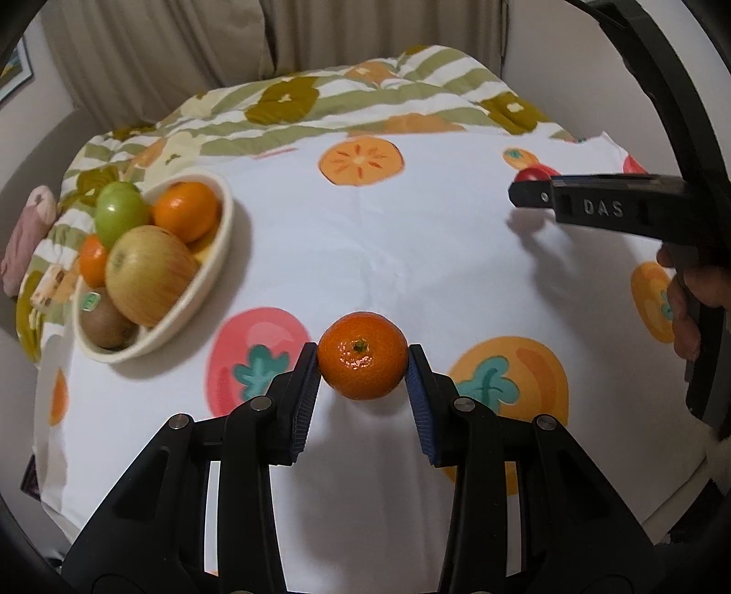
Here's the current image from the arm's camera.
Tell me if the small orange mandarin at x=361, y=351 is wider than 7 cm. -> Nope
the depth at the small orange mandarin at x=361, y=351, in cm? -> ~10.3 cm
